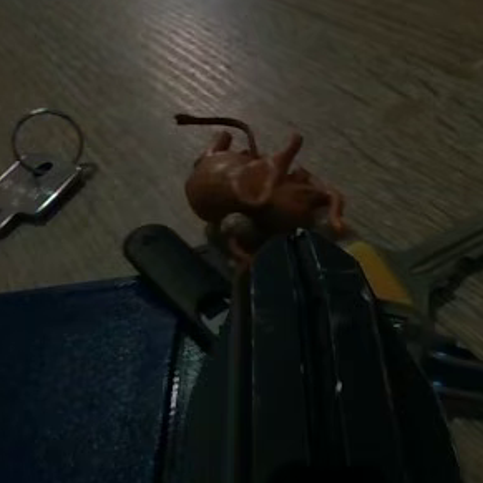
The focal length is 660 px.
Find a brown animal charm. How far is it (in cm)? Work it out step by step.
Location: (249, 195)
Edge pixels: (186, 192), (312, 176)
Span in pixels = √((312 - 186)² + (192 - 176)²) = 127 px
Actual span ≈ 3.0 cm
Depth = focal length · actual span / span in pixels = 660 · 3.0 / 127 = 15.6 cm
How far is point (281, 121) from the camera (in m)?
0.190
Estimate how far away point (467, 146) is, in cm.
16.3
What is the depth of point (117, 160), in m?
0.198
